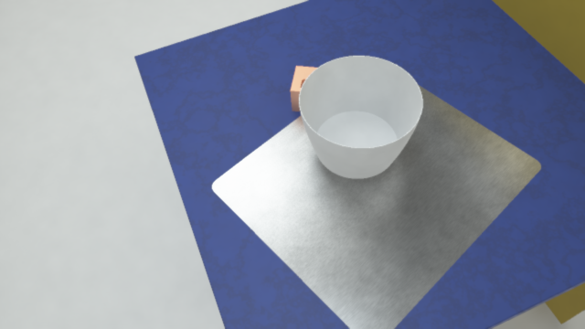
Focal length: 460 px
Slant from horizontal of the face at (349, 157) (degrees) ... 81
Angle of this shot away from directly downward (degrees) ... 34
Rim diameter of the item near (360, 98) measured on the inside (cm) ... 21.6
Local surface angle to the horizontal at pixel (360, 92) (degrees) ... 77
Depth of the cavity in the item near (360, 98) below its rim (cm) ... 13.1
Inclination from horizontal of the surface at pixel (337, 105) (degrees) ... 75
